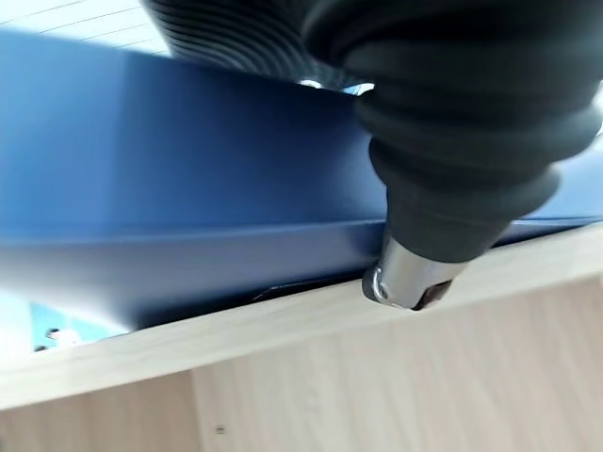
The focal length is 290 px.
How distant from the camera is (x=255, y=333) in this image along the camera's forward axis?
0.139m

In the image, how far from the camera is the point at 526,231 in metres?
0.131

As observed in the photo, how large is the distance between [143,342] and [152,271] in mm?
48

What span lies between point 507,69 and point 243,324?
0.129 meters

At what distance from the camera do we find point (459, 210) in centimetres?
6.9

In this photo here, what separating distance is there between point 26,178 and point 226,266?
0.063 m

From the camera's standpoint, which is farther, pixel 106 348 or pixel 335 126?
pixel 106 348

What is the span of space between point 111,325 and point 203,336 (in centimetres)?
4.5

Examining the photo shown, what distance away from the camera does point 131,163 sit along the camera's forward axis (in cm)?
7.8

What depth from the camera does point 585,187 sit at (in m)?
0.127

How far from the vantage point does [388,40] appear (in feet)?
0.174

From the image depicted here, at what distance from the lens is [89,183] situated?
0.076 metres

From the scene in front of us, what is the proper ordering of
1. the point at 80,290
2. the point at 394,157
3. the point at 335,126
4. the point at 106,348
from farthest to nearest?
the point at 106,348
the point at 80,290
the point at 335,126
the point at 394,157

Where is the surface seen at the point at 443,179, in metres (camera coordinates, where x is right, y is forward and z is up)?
(0.031, 0.067, 0.014)

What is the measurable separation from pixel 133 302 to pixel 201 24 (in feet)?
0.383

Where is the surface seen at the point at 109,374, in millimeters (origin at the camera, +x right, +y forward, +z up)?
(-94, 143, -64)

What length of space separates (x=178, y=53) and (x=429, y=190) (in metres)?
0.077

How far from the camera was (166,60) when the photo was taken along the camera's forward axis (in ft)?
0.259

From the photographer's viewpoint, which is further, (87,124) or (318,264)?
(318,264)

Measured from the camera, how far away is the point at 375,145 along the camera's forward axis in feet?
0.252

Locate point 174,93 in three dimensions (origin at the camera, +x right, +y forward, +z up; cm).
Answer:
(-3.5, 8.0, 4.0)

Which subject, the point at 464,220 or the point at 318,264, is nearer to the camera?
the point at 464,220

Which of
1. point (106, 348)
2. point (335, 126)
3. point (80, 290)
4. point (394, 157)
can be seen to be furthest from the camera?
point (106, 348)
